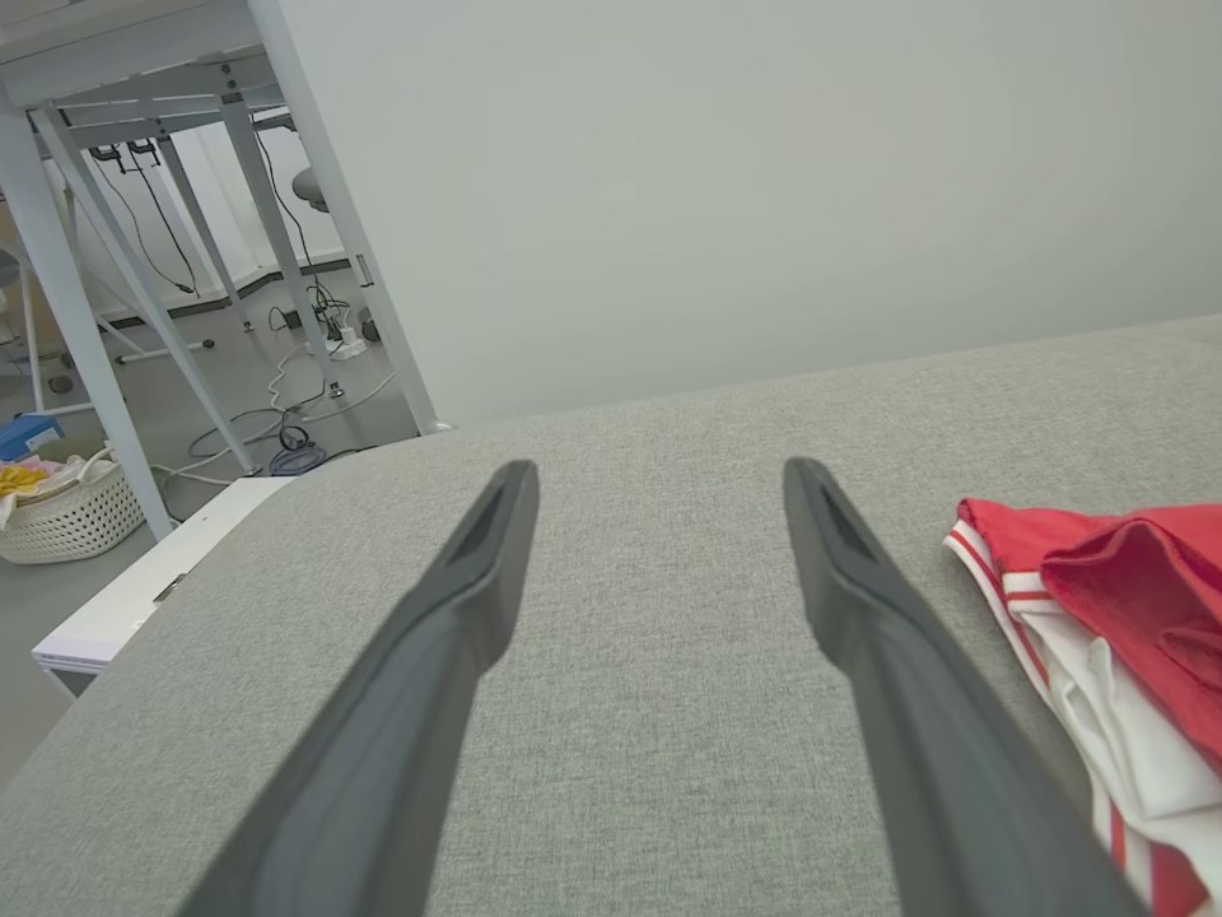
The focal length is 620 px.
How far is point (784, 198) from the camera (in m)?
0.608
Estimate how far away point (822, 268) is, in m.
0.642
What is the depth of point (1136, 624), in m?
0.186
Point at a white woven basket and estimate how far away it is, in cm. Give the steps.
Position in the image: (66, 526)
Opposite edges: (47, 496), (82, 558)
Size in the image = sqrt((82 - 47)^2 + (558 - 496)^2) = 71 px
Real size: about 13.3 cm
Depth = focal length * real size / size in the image = 620 * 13.3 / 71 = 116.1 cm
